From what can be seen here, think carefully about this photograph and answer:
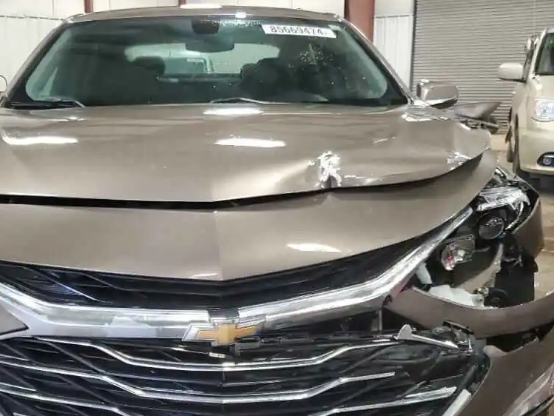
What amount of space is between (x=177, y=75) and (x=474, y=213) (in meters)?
1.30

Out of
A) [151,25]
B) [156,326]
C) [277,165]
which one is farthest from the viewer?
[151,25]

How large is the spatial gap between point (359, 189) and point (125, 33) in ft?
5.04

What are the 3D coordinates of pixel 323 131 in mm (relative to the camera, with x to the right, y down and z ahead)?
(109, -181, 1728)

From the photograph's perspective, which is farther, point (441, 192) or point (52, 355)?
point (441, 192)

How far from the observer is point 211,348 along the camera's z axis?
123cm

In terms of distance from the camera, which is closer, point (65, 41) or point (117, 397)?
point (117, 397)

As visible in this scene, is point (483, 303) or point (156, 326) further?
point (483, 303)

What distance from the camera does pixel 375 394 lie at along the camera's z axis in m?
1.32

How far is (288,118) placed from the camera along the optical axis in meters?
1.88

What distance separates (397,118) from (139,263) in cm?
103

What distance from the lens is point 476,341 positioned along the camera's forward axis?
1369 mm

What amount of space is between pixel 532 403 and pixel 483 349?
0.20 m

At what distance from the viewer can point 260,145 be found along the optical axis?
157 cm

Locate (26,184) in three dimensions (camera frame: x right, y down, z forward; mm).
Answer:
(-508, -48, 1401)

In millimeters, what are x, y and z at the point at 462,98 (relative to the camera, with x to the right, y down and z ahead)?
(3351, -1963, 13432)

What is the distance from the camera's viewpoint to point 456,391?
135 cm

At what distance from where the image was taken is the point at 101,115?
1.97 metres

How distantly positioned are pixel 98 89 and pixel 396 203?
52.1 inches

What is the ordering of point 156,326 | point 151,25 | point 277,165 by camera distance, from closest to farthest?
point 156,326 → point 277,165 → point 151,25

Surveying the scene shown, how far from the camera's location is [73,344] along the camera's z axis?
1230 millimetres

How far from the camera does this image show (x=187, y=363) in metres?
1.23

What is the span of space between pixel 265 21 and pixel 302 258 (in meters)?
1.67
